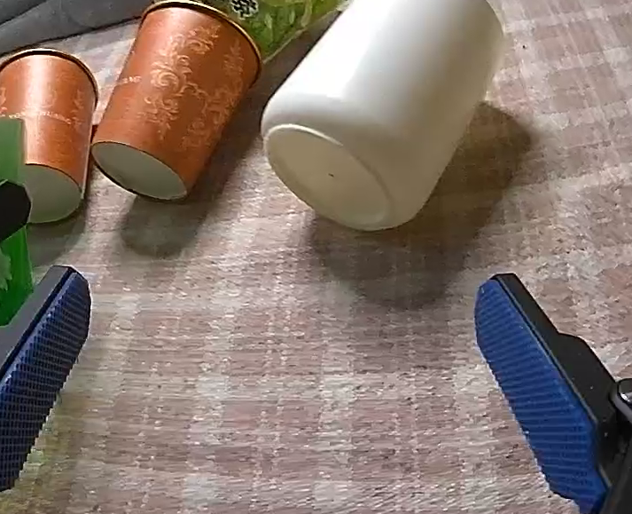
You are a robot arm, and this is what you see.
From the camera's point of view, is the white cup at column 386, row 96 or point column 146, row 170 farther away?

Point column 146, row 170.

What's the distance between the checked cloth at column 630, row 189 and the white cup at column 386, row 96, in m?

0.109 m.

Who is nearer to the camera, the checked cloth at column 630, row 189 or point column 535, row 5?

The checked cloth at column 630, row 189.

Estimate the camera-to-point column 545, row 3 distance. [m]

0.269 m.

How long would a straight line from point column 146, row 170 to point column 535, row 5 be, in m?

0.230 m.

